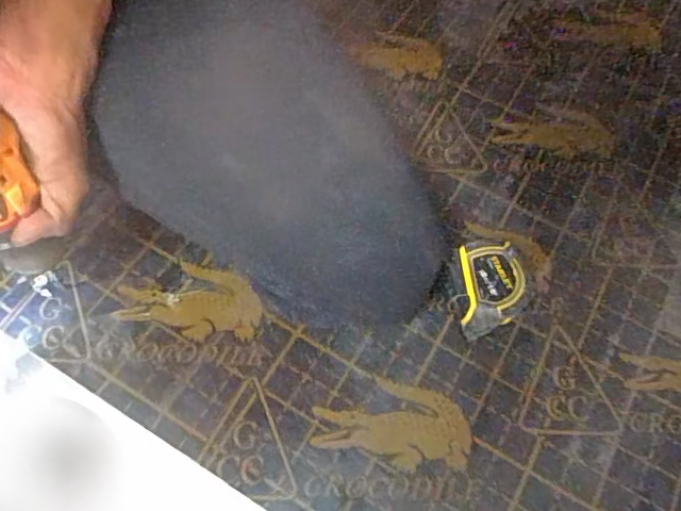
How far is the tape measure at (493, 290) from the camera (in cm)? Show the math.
Endpoints: (481, 240), (481, 337)
Actual span: about 7.9 cm
Span in the image = 337 - 240 = 97 px
Focal length: about 600 px
Distance from the camera = focal length * actual span / span in the image = 600 * 7.9 / 97 = 48.9 cm
